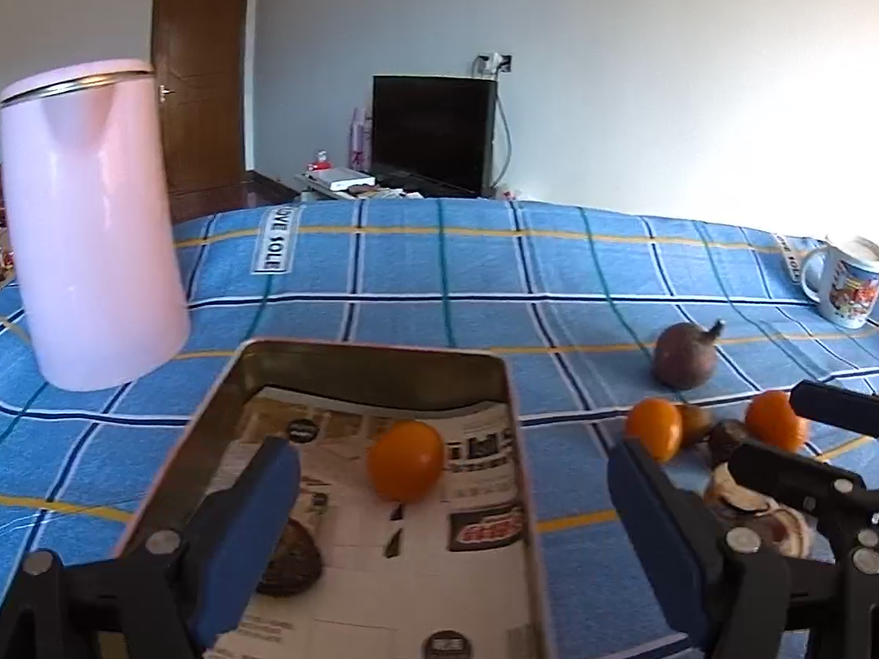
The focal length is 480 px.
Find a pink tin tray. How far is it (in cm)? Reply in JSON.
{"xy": [532, 572], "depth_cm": 15.5}
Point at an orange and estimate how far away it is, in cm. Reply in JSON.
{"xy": [406, 461], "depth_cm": 21.1}
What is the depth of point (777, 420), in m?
0.24
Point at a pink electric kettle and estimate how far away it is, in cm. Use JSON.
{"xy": [88, 227], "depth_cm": 23.3}
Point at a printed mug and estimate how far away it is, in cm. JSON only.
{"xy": [848, 281], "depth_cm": 42.0}
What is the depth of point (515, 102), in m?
1.68
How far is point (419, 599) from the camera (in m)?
0.17
